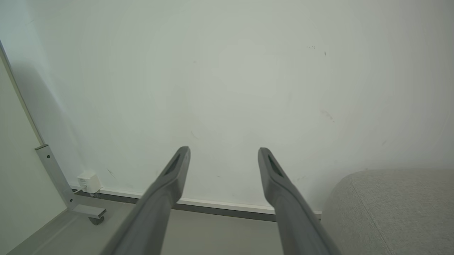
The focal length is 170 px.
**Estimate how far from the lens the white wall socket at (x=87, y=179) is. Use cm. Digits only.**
74.2

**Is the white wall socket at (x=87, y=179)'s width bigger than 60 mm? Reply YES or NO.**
YES

